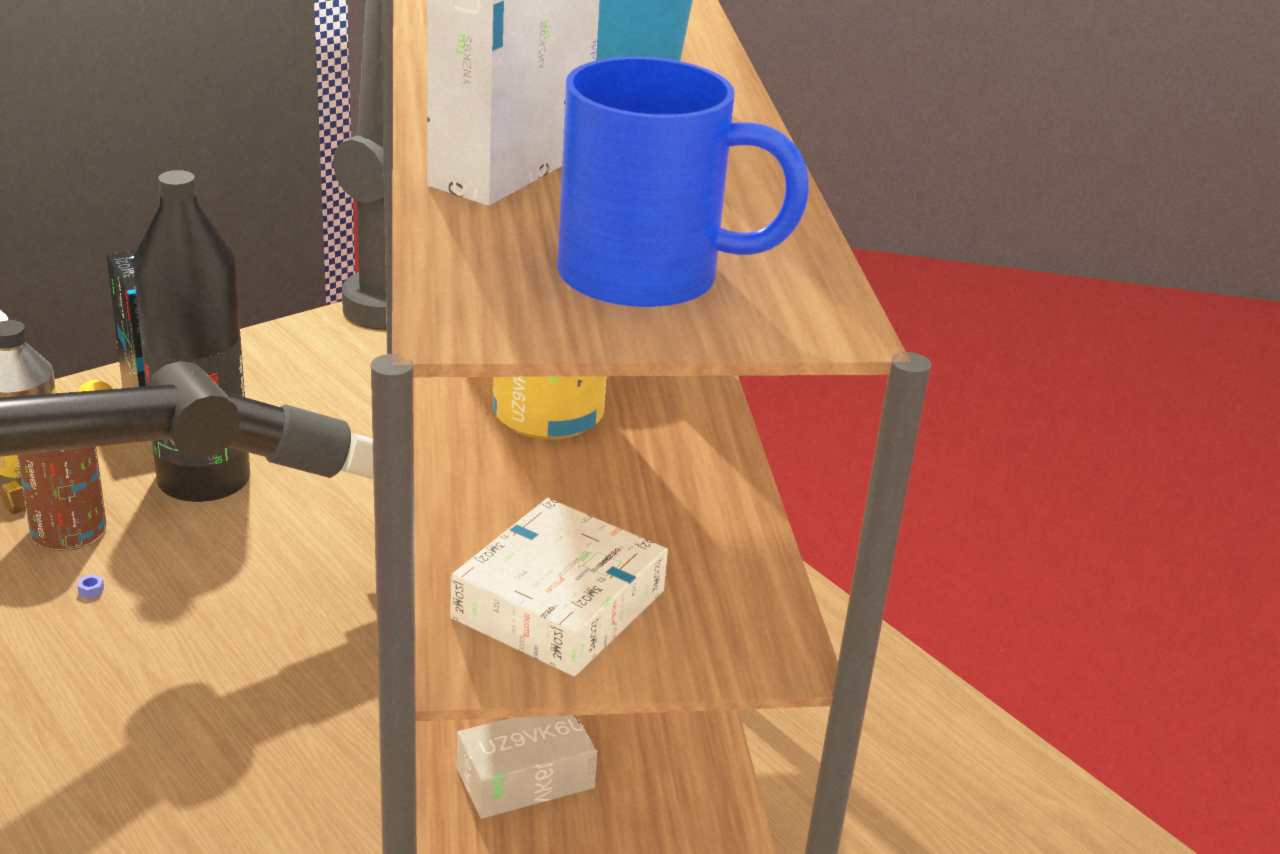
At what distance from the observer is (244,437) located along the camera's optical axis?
4.218 ft

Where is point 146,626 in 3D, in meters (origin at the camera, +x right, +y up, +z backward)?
(-0.417, -0.169, -1.358)

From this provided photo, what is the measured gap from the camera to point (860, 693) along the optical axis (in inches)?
30.06

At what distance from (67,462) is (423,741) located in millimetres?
560

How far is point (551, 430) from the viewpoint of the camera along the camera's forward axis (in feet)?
3.080

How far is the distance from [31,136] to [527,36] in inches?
49.53

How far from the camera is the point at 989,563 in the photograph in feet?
9.604

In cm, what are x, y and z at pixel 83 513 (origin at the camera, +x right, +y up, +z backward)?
(-49.3, -7.7, -142.3)

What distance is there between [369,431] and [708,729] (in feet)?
2.365

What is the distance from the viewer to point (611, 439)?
3.130 ft

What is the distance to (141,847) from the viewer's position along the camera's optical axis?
1.154 m

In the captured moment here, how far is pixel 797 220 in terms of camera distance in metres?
0.699

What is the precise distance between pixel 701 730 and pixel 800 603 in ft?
0.705

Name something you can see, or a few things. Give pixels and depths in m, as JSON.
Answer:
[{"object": "mug", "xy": [657, 181], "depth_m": 0.670}]

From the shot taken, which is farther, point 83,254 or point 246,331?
point 83,254

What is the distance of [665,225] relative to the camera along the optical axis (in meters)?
0.682

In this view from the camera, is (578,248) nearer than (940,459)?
Yes
